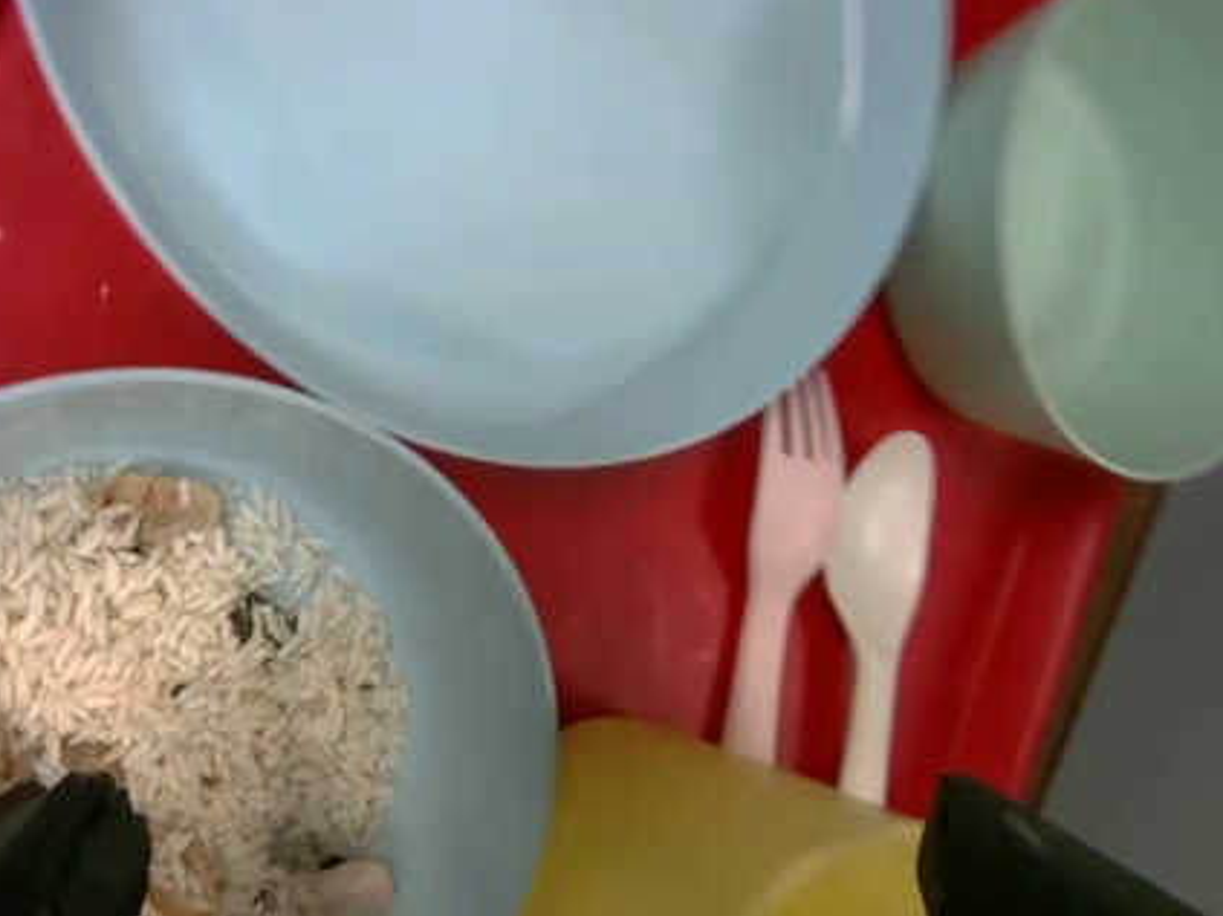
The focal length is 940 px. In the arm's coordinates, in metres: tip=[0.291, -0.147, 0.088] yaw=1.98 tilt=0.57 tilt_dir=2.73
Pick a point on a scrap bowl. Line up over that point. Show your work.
Scrap bowl: pixel (440, 588)
Where the gripper would land: (322, 632)
Gap right in the picture ≈ 0.017 m
Gap up in the picture ≈ 0.010 m
Picture right, in the arm's axes = (cos(yaw), sin(yaw)) = (cos(1.98), sin(1.98)) = (-0.398, 0.917)
Picture up, in the arm's axes = (-sin(yaw), cos(yaw)) = (-0.917, -0.398)
Move = gap right × picture right + gap up × picture up = 0.017 × (-0.398, 0.917) + 0.010 × (-0.917, -0.398) = (-0.016, 0.012) m
Goal = tip + move = (0.291, -0.147) + (-0.016, 0.012) = (0.275, -0.135) m
Distance to move = √((-0.016)² + 0.012²) = 0.02000 m
Lined up already (within 0.02 m)? 0.02000 ≥ 0.02, so no
